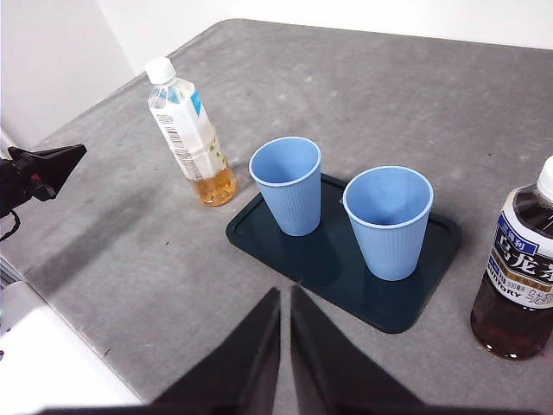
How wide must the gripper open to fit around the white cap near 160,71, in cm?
3.0
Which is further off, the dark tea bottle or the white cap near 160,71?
white cap
